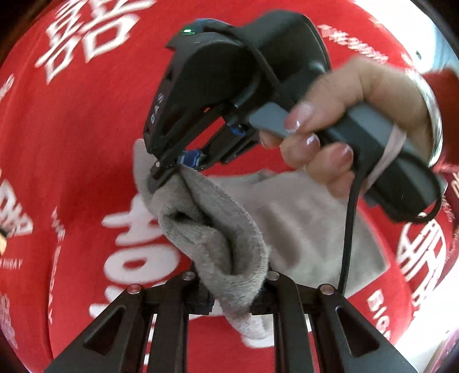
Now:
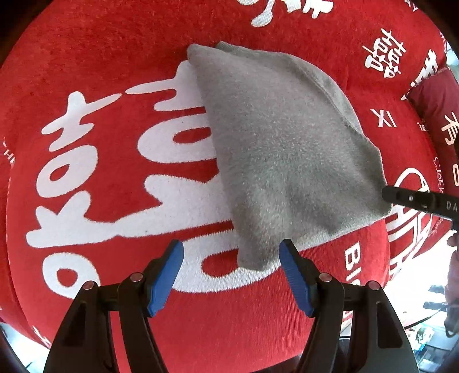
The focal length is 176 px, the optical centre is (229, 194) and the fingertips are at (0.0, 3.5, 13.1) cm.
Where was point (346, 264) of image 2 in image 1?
[370, 307]
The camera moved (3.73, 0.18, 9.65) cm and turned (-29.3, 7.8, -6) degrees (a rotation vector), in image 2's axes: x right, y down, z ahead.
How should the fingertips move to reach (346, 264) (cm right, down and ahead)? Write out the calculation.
Match in image 1: (370, 307)
Lens distortion: too large to triangulate
Depth by eye ≈ 18.4 cm
Right of the camera ≈ 15.7 cm
Down from the camera ≈ 9.5 cm
From the fingertips = (right, down, depth) - fingertips = (15.7, 9.5, 18.4) - (0.0, 3.5, 13.1) = (15.7, 6.0, 5.3) cm
Between the fingers? no
